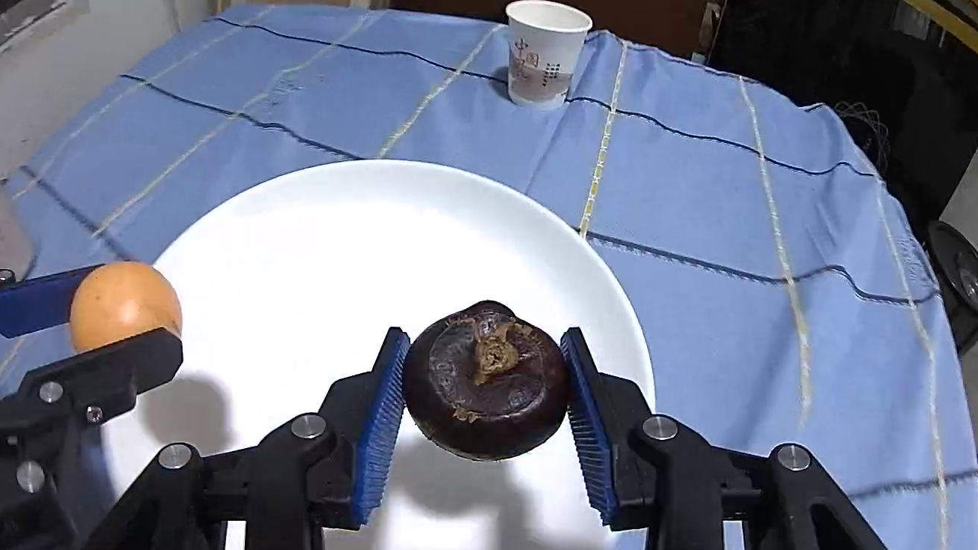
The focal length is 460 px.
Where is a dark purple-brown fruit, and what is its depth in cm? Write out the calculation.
Pixel: (488, 381)
Edge pixels: (411, 417), (561, 352)
Size in pixels = sqrt((561 - 411)^2 + (417 - 352)^2) = 163 px
True size ≈ 3.9 cm
Depth = focal length * true size / size in pixels = 460 * 3.9 / 163 = 11.0 cm
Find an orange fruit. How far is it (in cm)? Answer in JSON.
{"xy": [125, 306], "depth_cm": 10.1}
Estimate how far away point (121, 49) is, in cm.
99.2
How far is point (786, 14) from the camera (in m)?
0.866
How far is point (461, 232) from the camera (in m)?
0.266
